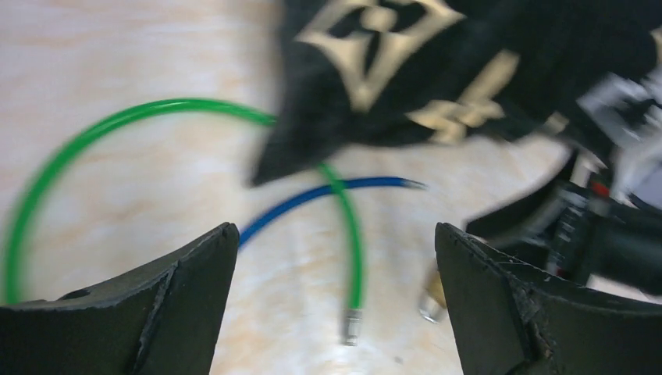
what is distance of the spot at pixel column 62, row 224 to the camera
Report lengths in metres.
It's roughly 0.275 m from the lens.
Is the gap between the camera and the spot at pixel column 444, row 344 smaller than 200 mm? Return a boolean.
False
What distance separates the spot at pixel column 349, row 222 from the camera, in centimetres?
Approximately 37.7 cm.
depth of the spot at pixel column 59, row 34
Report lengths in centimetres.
About 33.5 cm.
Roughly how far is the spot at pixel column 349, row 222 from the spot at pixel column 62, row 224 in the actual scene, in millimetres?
Somewhere around 262 mm.
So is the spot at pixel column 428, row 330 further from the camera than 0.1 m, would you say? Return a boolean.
True
